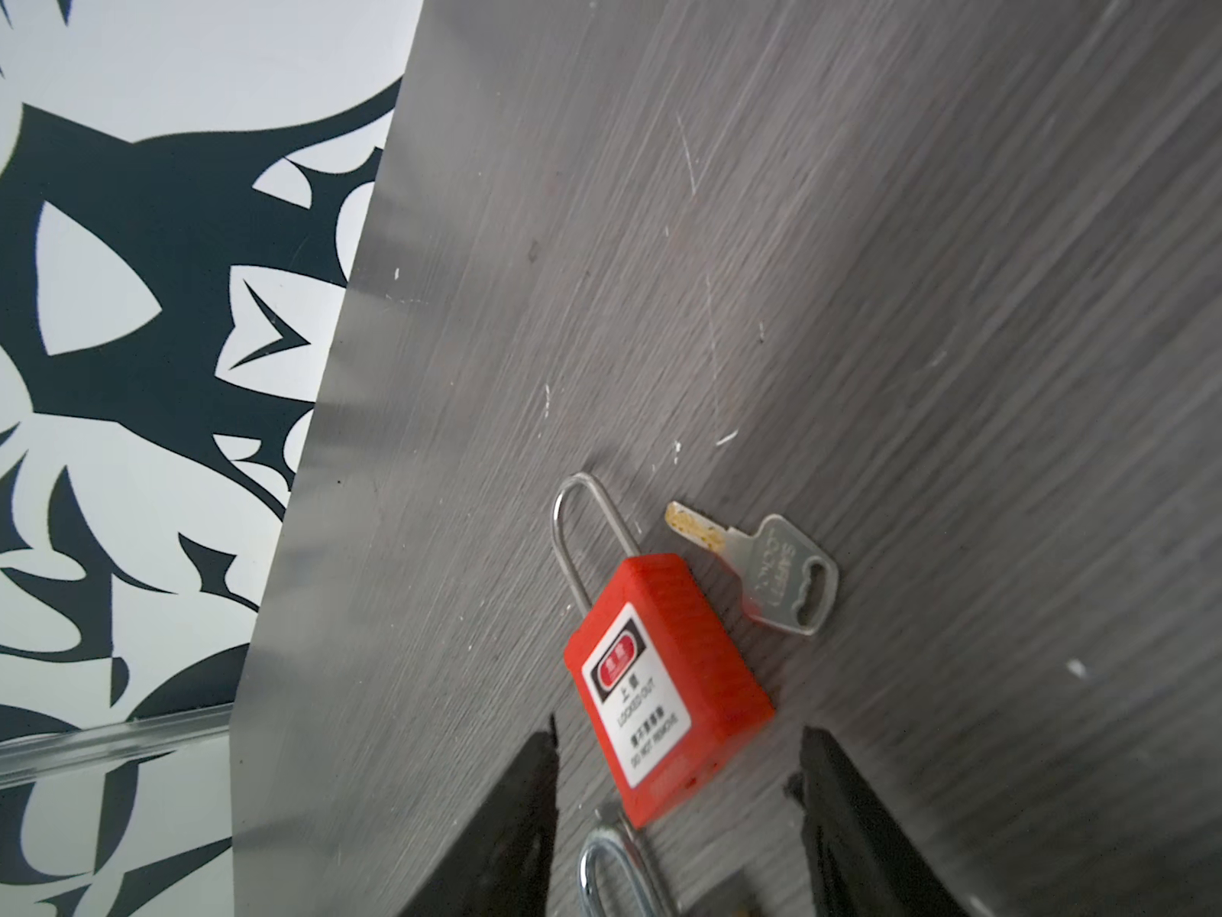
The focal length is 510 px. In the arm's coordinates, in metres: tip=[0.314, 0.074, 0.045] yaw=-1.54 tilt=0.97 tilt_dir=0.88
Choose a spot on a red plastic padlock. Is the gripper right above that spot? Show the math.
Red plastic padlock: at (661, 682)
Where the gripper would land: (730, 735)
Offset right in the image ≈ -0.015 m
Offset up in the image ≈ 0.008 m
Image right, in the arm's axes = (cos(yaw), sin(yaw)) = (cos(-1.54), sin(-1.54)) = (0.031, -1.000)
Image up, in the arm's axes = (-sin(yaw), cos(yaw)) = (1.000, 0.031)
Move = offset right · image right + offset up · image up = -0.015 · (0.031, -1.000) + 0.008 · (1.000, 0.031) = (0.008, 0.015) m
Goal = tip + move = (0.314, 0.074) + (0.008, 0.015) = (0.322, 0.089) m
Distance to move = √(0.008² + 0.015²) = 0.017 m
Lined up (within 0.02 m)? 0.017 < 0.02, so yes
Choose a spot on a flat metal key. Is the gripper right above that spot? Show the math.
Flat metal key: at (787, 582)
Where the gripper would land: (730, 735)
Offset right in the image ≈ 0.004 m
Offset up in the image ≈ 0.028 m
Image right, in the arm's axes = (cos(yaw), sin(yaw)) = (cos(-1.54), sin(-1.54)) = (0.031, -1.000)
Image up, in the arm's axes = (-sin(yaw), cos(yaw)) = (1.000, 0.031)
Move = offset right · image right + offset up · image up = 0.004 · (0.031, -1.000) + 0.028 · (1.000, 0.031) = (0.028, -0.003) m
Goal = tip + move = (0.314, 0.074) + (0.028, -0.003) = (0.342, 0.071) m
Distance to move = √(0.028² + (-0.003)²) = 0.028 m
Lined up (within 0.02 m)? 0.028 ≥ 0.02, so no
